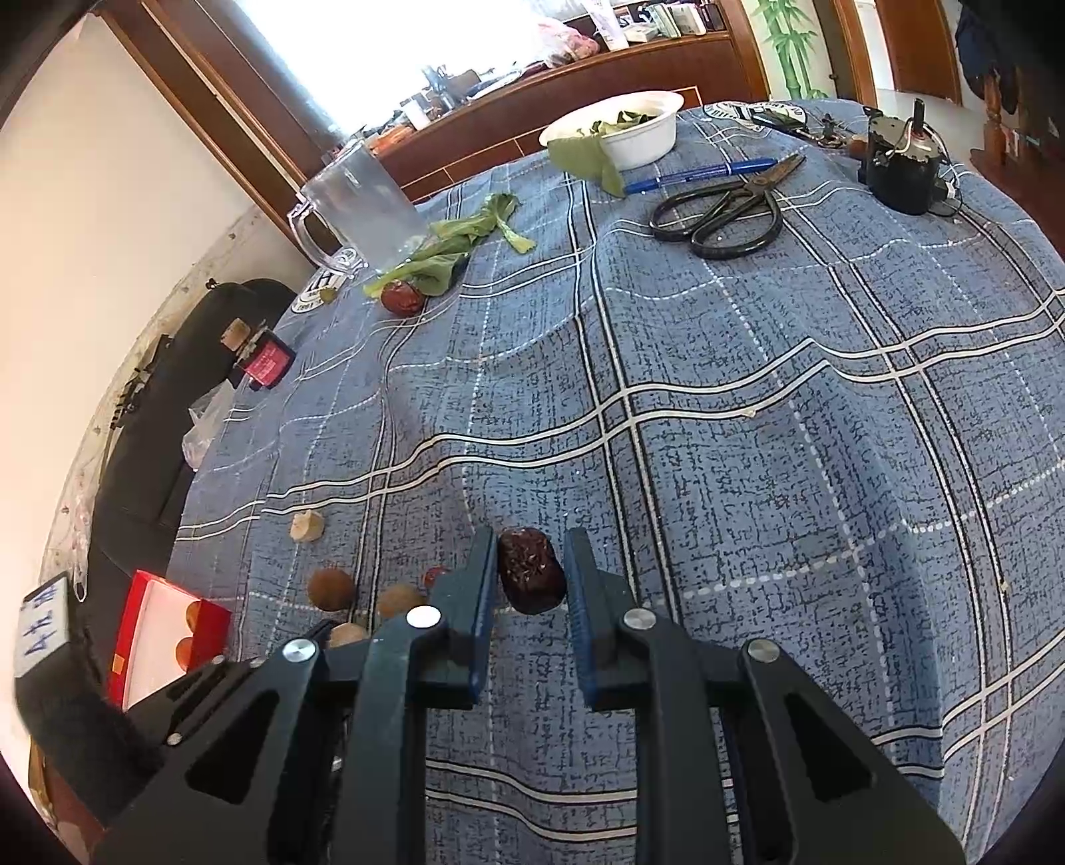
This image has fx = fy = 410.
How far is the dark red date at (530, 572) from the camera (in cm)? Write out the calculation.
Physical span ≈ 2.6 cm
Edges: (517, 528), (543, 613)
Apparent span = sqrt((543 - 517)^2 + (613 - 528)^2) = 89 px
Depth = focal length * physical span / apparent span = 410 * 2.6 / 89 = 12.0 cm
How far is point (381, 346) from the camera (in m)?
0.317
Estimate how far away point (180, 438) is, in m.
0.866
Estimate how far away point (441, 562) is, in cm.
18.1
